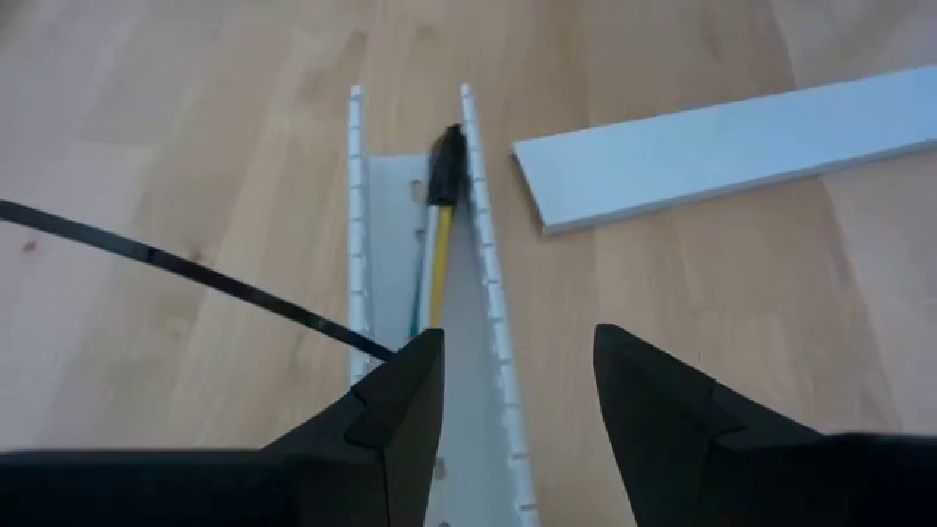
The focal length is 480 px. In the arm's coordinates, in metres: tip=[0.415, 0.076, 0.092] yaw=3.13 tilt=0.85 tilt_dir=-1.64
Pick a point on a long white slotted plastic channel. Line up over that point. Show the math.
Long white slotted plastic channel: pixel (483, 488)
Going straight down, the gripper lands at: (496, 397)
Error right in the picture ≈ -0.002 m
Error up in the picture ≈ -0.024 m
Picture right, in the arm's axes = (cos(yaw), sin(yaw)) = (cos(3.13), sin(3.13)) = (-1.000, 0.012)
Picture up, in the arm's axes = (-sin(yaw), cos(yaw)) = (-0.012, -1.000)
Move = error right * picture right + error up * picture up = -0.002 * (-1.000, 0.012) + (-0.024) * (-0.012, -1.000) = (0.002, 0.024) m
Goal = tip + move = (0.415, 0.076) + (0.002, 0.024) = (0.417, 0.100) m
Distance to move = sqrt(0.002^2 + 0.024^2) = 0.024 m
Lined up already (within 0.02 m)? 0.024 >= 0.02, so no
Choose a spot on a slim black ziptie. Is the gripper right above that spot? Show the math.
Slim black ziptie: pixel (300, 315)
Going straight down, the gripper lands at: (496, 397)
Error right in the picture ≈ -0.059 m
Error up in the picture ≈ 0.018 m
Picture right, in the arm's axes = (cos(yaw), sin(yaw)) = (cos(3.13), sin(3.13)) = (-1.000, 0.012)
Picture up, in the arm's axes = (-sin(yaw), cos(yaw)) = (-0.012, -1.000)
Move = error right * picture right + error up * picture up = -0.059 * (-1.000, 0.012) + 0.018 * (-0.012, -1.000) = (0.059, -0.019) m
Goal = tip + move = (0.415, 0.076) + (0.059, -0.019) = (0.474, 0.057) m
Distance to move = sqrt(0.059^2 + (-0.019)^2) = 0.062 m
Lined up (within 0.02 m)? 0.062 >= 0.02, so no
